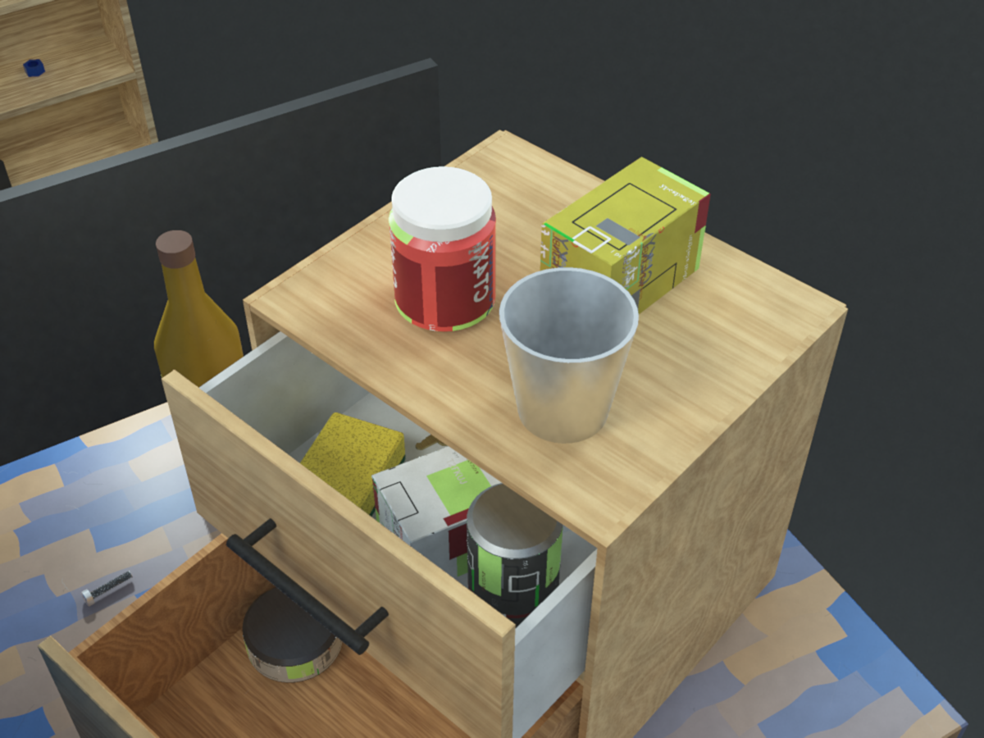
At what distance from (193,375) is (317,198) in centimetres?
54.6

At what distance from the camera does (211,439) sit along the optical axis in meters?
0.909

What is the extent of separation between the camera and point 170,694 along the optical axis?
3.586ft

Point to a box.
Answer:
(632, 231)

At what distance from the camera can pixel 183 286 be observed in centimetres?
108.2

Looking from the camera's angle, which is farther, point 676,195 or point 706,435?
point 676,195

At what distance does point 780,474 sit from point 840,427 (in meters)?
1.435

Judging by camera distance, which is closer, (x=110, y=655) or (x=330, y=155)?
(x=110, y=655)

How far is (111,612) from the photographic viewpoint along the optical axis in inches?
45.80

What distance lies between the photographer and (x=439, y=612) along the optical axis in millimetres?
804

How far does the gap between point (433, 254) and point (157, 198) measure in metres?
0.730

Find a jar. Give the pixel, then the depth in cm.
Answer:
(443,248), 86.9 cm

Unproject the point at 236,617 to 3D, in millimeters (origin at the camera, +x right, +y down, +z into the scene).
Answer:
(-227, 221, 1125)

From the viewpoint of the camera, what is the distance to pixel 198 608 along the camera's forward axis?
107.1 centimetres

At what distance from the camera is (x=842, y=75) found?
3.245 metres

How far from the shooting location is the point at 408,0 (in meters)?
3.504

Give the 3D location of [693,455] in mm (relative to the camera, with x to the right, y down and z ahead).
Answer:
(134, 58, 847)

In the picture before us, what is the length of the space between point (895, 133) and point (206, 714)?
2.486 metres
